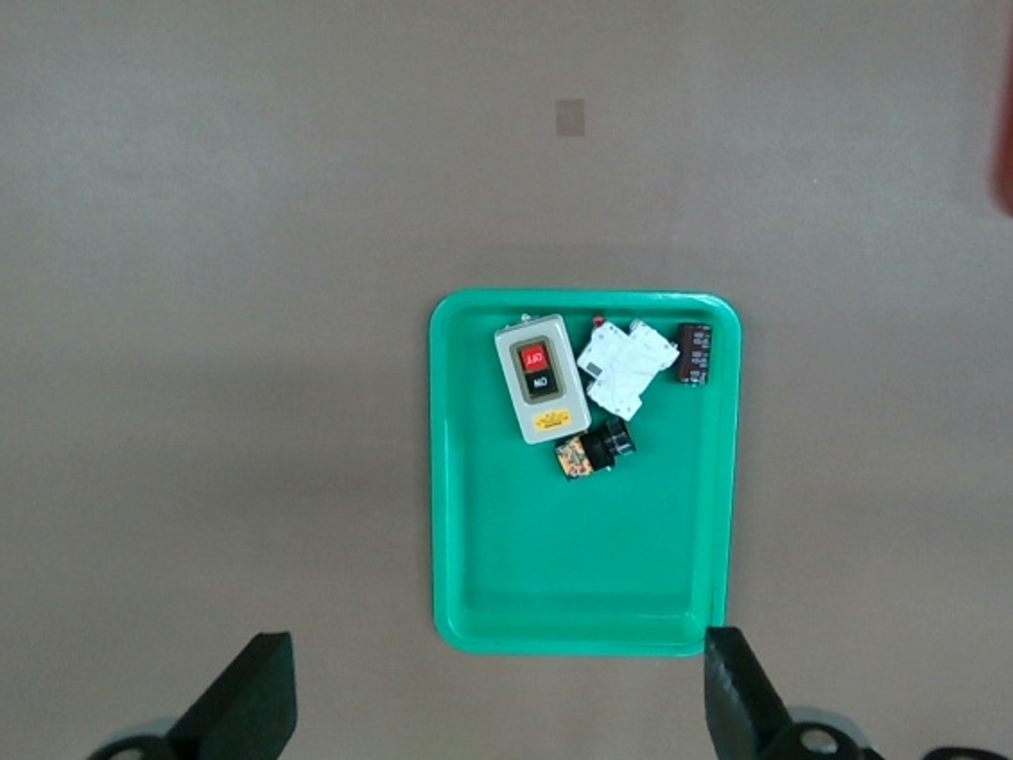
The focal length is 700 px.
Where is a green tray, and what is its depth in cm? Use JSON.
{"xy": [463, 561], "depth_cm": 64.7}
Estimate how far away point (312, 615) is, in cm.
66.5
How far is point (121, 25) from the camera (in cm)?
57.3
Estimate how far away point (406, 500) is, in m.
0.64
